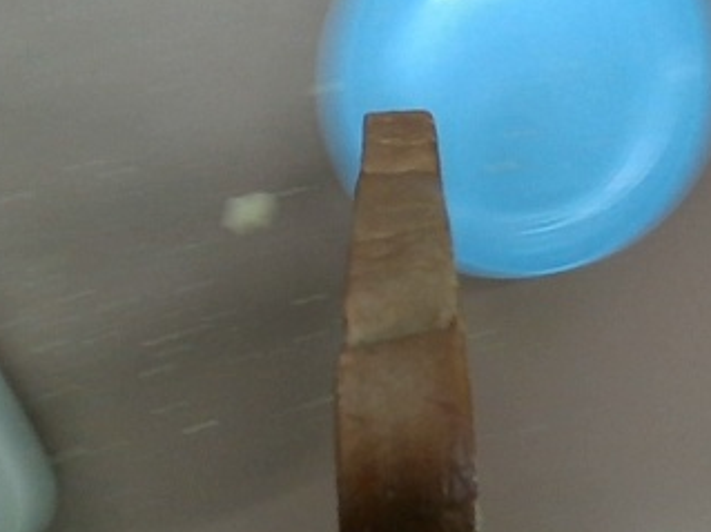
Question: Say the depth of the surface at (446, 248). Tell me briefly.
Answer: Maybe 157 mm.

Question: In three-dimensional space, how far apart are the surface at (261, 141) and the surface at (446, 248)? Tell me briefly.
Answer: Roughly 302 mm.

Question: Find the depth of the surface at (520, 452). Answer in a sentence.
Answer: It's about 508 mm away.

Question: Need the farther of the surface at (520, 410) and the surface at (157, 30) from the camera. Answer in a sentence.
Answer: The farther one is the surface at (520, 410).

